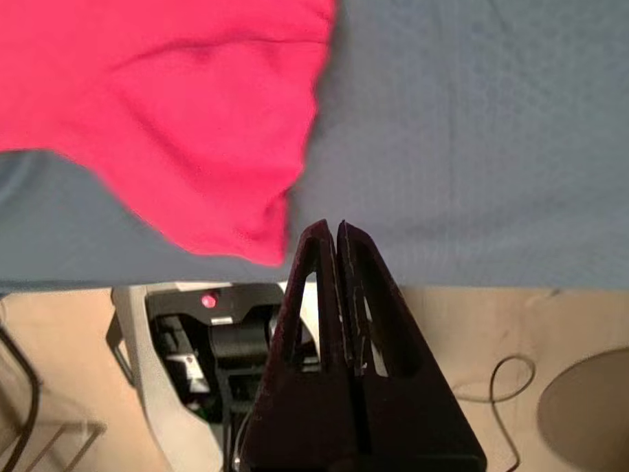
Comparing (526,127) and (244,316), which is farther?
(244,316)

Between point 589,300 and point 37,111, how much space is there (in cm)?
97.9

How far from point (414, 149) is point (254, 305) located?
557 mm

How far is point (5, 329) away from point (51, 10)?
1382mm

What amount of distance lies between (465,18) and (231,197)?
0.507ft

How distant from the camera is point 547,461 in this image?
3.547 ft

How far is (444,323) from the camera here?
982 millimetres

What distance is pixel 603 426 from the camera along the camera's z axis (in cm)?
100.3

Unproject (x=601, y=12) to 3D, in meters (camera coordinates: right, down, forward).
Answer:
(0.127, -0.100, 0.201)

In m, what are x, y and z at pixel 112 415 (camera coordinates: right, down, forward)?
(-0.647, 0.574, 1.372)

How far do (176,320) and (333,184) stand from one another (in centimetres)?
66.6

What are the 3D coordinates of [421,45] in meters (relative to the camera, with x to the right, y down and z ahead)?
(0.052, -0.094, 0.221)

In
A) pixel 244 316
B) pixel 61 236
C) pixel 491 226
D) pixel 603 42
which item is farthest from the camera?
pixel 244 316

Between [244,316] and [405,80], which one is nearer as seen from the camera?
[405,80]

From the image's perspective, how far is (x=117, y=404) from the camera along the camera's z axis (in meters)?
1.341

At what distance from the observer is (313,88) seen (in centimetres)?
23.0

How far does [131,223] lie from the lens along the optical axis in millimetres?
325

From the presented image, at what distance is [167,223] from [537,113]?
226 millimetres

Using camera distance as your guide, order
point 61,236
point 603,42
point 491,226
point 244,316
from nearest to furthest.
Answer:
point 603,42, point 491,226, point 61,236, point 244,316

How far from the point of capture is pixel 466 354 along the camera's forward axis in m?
1.007

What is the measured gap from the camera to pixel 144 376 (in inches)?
34.83

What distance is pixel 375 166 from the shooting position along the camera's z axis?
0.261m

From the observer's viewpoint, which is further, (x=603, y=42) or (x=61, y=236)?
(x=61, y=236)
